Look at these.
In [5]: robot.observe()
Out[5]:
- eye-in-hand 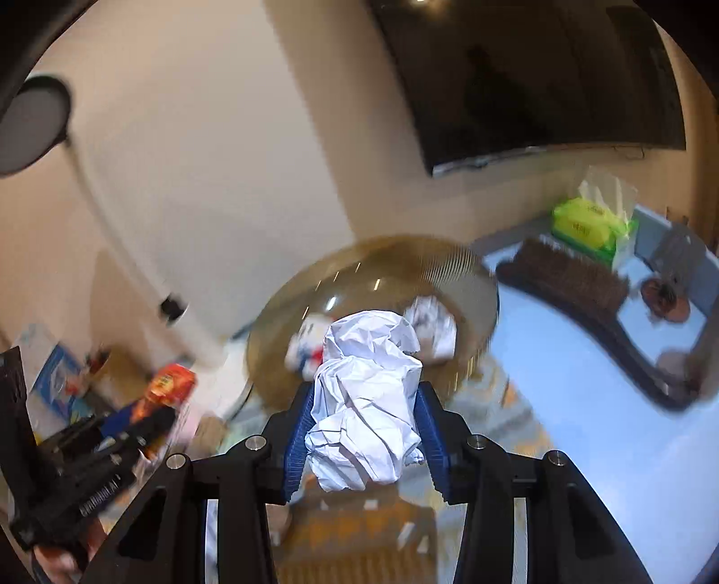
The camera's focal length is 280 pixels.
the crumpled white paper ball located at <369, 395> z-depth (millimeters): 104
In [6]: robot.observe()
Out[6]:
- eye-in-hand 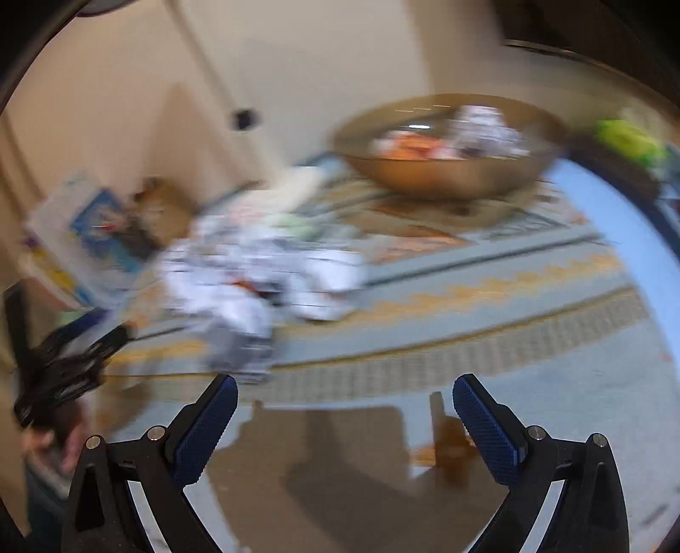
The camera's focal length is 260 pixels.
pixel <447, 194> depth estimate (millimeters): 192
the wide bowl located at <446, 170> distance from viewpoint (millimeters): 160
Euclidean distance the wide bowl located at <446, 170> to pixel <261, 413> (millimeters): 215
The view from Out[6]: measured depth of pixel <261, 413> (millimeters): 165
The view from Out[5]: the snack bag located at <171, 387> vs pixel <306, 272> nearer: snack bag located at <171, 387>
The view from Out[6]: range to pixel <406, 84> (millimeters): 286
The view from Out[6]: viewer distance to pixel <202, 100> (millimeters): 290
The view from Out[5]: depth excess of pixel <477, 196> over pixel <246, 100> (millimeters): 145
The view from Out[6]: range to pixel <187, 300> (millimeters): 192
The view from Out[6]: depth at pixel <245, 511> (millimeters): 120
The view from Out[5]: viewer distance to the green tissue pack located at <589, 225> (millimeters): 290
